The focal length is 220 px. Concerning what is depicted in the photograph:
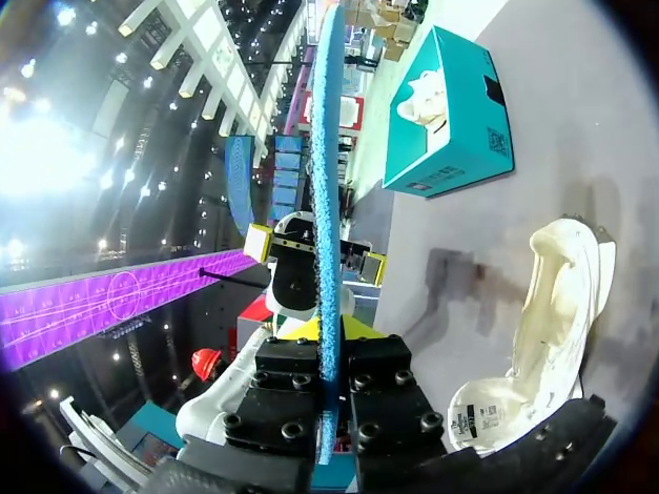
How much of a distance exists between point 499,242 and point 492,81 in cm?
30.5

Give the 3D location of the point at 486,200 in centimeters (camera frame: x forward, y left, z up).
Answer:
(33.8, -29.5, 8.4)

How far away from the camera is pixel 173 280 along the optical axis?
6154 millimetres

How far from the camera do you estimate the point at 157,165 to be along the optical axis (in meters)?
4.59

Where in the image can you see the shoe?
(554, 308)

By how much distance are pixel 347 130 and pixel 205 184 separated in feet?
17.57

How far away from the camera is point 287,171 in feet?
25.31

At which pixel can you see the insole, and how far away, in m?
[326,152], 0.064 m

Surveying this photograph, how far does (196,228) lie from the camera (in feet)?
22.57

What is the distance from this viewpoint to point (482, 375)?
262mm

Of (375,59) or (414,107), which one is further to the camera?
(375,59)

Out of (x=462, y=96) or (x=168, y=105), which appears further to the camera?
(x=168, y=105)

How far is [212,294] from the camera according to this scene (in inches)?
291.34

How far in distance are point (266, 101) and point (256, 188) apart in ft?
11.82

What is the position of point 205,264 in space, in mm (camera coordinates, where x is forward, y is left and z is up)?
(7525, 4707, -705)

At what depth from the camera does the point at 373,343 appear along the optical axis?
8.4 centimetres

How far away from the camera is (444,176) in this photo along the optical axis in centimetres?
38.7

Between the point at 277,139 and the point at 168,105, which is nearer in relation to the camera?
the point at 168,105

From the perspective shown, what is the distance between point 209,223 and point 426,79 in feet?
28.17
